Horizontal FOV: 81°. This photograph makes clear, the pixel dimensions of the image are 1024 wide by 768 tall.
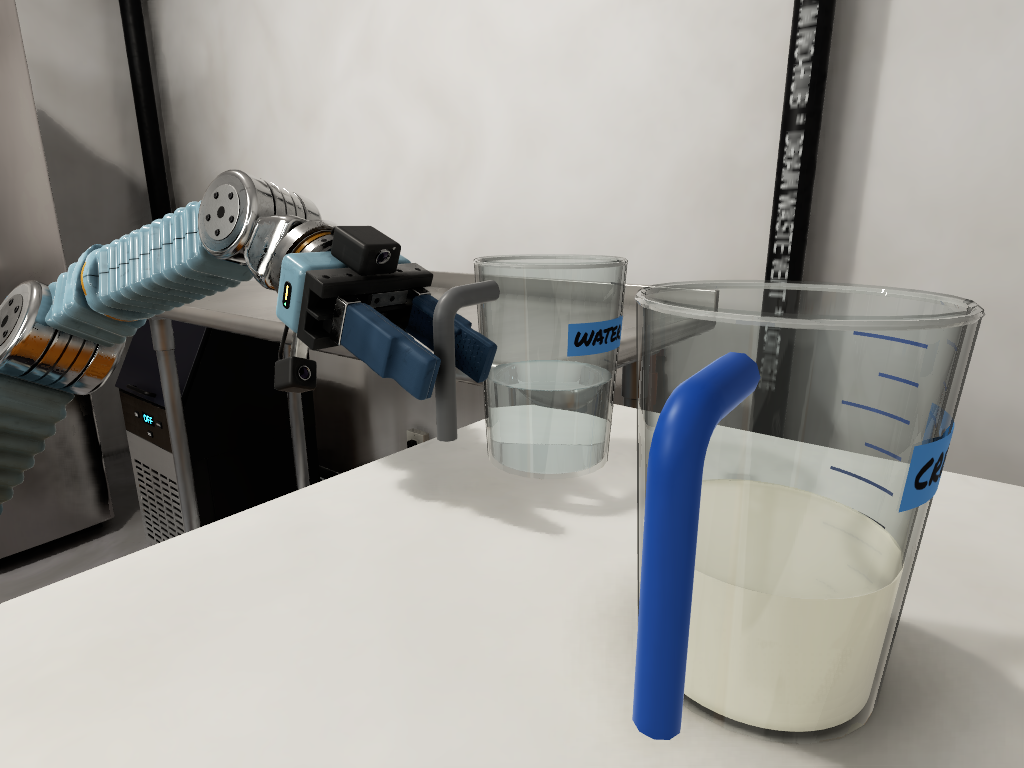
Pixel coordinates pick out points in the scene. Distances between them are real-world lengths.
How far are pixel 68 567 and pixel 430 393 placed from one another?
2217mm

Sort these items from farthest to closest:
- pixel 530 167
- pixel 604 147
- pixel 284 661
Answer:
pixel 530 167, pixel 604 147, pixel 284 661

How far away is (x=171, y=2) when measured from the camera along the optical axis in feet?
8.16

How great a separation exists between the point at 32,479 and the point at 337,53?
1.69 metres

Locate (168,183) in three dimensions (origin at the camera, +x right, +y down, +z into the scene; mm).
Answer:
(-1620, -945, 2833)

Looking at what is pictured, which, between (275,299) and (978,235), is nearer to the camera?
(978,235)

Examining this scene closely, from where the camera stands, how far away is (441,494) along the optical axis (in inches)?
15.84

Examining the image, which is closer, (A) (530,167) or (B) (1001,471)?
(B) (1001,471)

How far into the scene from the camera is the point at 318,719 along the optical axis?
0.22 meters

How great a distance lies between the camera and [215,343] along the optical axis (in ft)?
5.63

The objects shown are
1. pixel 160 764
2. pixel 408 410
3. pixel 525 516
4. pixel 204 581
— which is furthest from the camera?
pixel 408 410

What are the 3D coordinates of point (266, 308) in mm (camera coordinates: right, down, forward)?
(-477, -147, 1168)

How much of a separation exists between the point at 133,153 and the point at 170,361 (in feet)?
6.21

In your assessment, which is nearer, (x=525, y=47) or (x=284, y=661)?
(x=284, y=661)

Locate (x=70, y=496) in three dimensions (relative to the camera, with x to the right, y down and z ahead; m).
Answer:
(-1.503, 0.383, 2.046)

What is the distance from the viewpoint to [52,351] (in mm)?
588

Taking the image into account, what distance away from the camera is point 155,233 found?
1.683 feet

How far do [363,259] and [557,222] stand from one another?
1.23 meters

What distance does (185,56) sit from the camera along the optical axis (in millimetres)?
2507

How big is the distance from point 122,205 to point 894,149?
304.9cm

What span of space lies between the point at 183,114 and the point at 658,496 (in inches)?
122.44

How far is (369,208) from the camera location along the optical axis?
1.99 m

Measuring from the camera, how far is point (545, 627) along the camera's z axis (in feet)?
0.89
